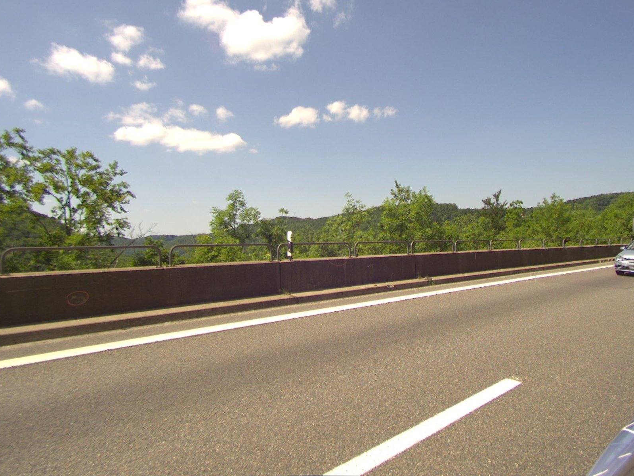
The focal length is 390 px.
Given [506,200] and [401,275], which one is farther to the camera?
[506,200]

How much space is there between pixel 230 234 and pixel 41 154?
24.9 feet

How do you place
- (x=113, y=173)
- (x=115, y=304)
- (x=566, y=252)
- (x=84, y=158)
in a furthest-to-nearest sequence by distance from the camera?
(x=566, y=252) → (x=113, y=173) → (x=84, y=158) → (x=115, y=304)

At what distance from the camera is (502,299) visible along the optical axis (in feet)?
29.5

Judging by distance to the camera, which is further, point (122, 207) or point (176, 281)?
point (122, 207)

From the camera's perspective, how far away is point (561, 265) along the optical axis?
17.4m

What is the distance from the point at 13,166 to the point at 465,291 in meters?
15.3

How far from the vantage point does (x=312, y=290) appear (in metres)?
9.13

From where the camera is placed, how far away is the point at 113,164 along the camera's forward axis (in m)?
16.5

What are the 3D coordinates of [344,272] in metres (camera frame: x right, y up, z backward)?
(0.72, -0.85, -10.15)

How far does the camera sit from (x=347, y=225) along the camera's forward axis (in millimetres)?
21831

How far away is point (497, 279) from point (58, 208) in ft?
49.5

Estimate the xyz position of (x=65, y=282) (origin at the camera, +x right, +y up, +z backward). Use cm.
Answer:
(-398, -68, -625)

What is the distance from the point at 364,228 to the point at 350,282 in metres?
10.8

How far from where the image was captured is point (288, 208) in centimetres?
1994

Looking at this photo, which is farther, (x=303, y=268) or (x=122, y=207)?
(x=122, y=207)

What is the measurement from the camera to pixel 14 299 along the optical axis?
584cm

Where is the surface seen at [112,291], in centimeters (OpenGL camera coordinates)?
(-346, -87, -668)

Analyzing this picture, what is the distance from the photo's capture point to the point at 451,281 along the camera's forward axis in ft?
39.3

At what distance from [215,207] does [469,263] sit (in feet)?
35.5

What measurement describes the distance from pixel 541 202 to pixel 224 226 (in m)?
28.8

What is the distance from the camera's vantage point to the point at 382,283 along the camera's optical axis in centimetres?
1024

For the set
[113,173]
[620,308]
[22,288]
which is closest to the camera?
[22,288]
